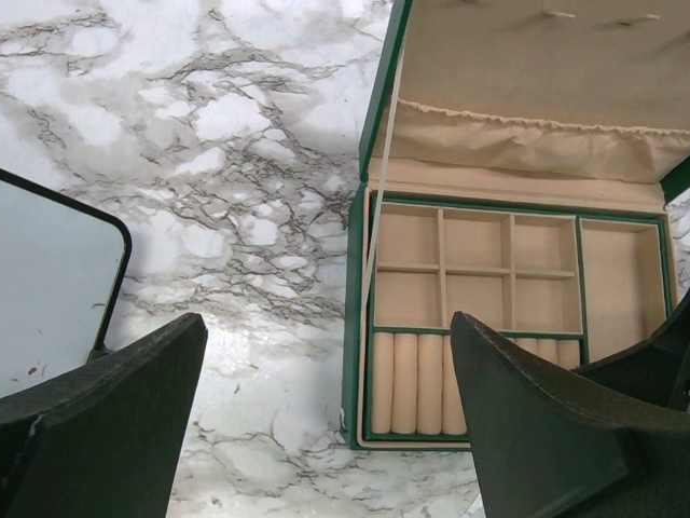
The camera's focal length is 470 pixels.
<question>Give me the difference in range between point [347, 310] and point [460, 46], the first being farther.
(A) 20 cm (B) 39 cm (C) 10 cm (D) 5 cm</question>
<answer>C</answer>
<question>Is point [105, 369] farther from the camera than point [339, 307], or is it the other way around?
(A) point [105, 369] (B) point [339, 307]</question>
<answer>B</answer>
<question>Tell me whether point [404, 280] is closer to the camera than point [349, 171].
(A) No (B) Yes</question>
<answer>B</answer>
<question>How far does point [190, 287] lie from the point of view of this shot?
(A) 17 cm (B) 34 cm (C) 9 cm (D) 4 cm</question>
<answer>B</answer>
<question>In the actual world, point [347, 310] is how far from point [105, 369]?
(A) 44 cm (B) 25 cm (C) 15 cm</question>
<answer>B</answer>
